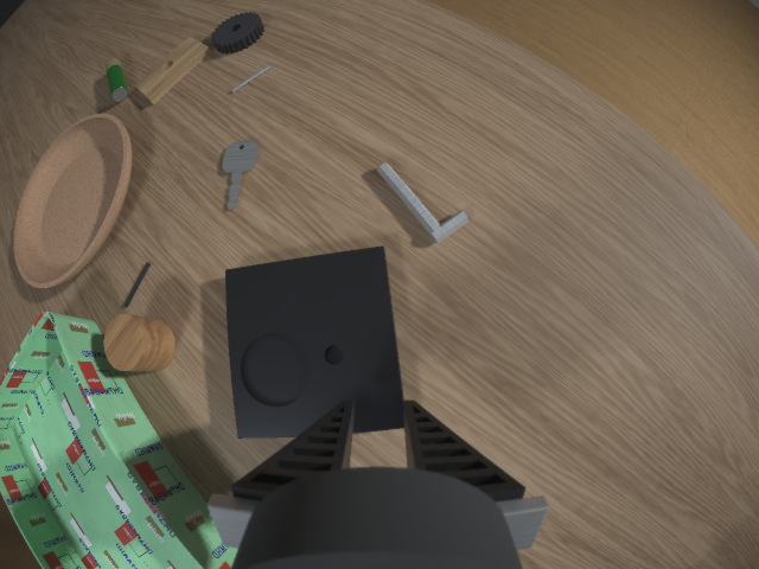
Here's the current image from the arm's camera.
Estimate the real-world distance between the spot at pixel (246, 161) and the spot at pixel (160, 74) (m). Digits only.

0.155

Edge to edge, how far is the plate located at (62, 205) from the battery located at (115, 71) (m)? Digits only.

0.026

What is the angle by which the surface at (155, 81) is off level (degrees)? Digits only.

0

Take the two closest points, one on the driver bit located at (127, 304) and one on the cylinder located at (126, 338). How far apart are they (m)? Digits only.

0.021

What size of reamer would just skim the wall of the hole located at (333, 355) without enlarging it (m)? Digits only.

0.010

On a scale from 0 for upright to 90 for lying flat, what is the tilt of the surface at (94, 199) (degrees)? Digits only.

90

